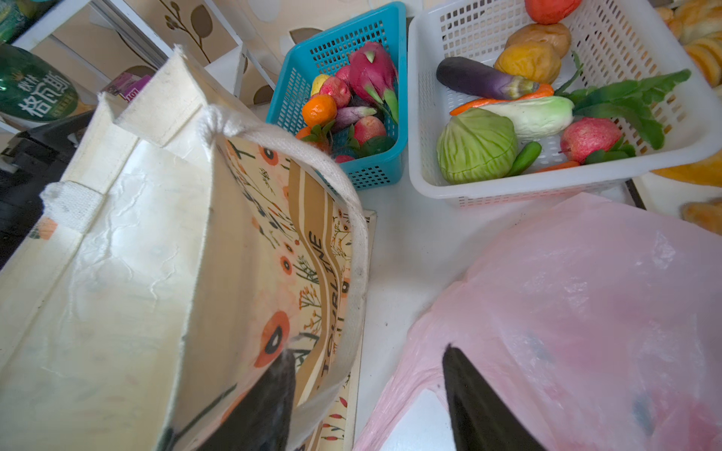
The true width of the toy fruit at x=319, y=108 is 2.4 inches.
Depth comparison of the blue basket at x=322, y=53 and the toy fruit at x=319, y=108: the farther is the blue basket.
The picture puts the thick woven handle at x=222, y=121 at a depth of 5.1 inches.
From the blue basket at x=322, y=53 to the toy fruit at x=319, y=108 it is 7.9 inches.
